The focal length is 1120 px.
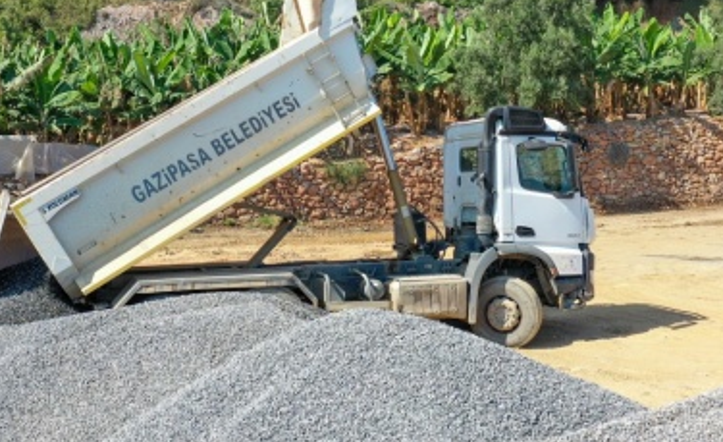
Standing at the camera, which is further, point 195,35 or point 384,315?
point 195,35

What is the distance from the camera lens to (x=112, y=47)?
2555 centimetres

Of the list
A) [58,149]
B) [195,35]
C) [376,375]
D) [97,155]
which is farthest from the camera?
[195,35]

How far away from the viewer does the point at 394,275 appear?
11.7 metres

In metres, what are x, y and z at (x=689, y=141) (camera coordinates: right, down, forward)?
(8.79, -2.12, 29.43)

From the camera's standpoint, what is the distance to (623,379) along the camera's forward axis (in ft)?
35.0

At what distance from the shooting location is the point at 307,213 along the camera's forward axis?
25649mm

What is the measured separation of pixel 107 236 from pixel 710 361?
6124mm

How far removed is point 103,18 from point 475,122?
2888 cm

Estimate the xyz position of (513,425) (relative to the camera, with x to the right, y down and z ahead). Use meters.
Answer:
(0.90, 1.21, 6.61)

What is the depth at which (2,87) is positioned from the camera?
23862 mm

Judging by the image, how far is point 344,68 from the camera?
10580 millimetres

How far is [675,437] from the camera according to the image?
586 centimetres

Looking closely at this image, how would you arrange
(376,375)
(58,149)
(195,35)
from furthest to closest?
(195,35), (58,149), (376,375)

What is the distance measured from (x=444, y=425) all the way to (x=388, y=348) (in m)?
1.00

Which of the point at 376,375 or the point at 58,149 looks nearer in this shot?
the point at 376,375

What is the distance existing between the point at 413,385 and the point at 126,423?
1.89 metres

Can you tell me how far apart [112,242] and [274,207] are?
14517mm

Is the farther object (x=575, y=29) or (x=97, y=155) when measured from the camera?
(x=575, y=29)

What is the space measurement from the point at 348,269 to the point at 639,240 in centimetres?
1272

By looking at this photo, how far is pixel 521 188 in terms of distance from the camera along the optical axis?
1185cm

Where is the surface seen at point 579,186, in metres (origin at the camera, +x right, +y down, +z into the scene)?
(2.42, -0.38, 12.28)

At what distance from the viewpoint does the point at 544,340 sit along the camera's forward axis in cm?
1263
